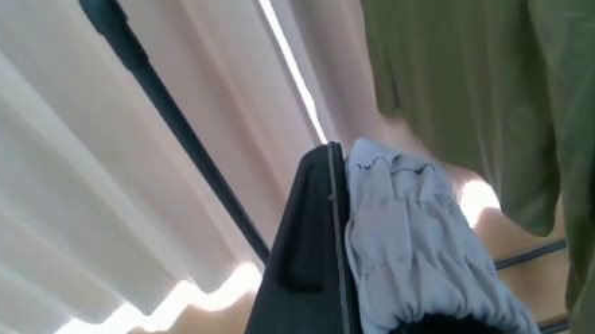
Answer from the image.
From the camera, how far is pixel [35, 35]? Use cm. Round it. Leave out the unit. 63
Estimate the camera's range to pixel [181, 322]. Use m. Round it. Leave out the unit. 1.14
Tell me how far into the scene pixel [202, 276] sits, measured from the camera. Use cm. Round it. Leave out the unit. 105
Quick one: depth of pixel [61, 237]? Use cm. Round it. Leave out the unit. 92
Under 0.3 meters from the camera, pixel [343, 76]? No
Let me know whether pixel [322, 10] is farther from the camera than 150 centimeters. No
